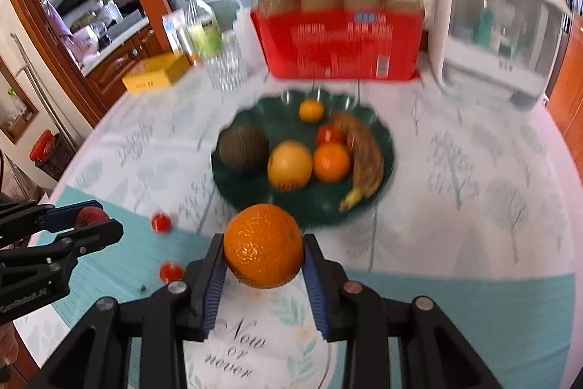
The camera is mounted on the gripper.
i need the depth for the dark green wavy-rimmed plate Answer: 10.9 inches
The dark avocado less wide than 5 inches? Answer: yep
